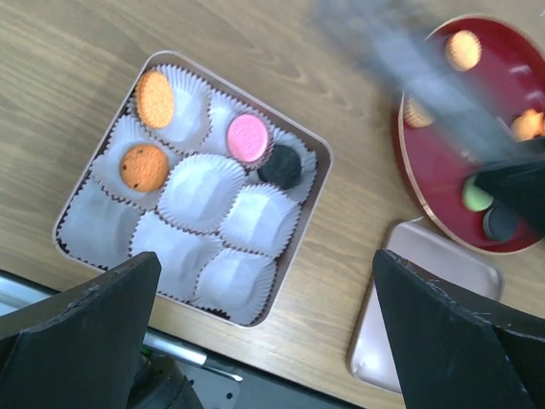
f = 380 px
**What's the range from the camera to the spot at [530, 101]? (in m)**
Approximately 0.518 m

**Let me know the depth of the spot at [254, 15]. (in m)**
Approximately 0.387 m

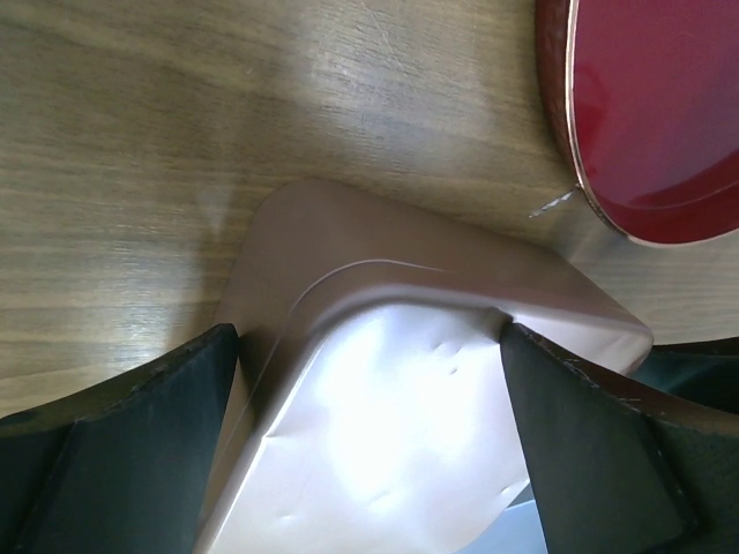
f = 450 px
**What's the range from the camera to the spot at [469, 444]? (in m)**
Approximately 0.194 m

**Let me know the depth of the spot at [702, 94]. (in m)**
Approximately 0.211 m

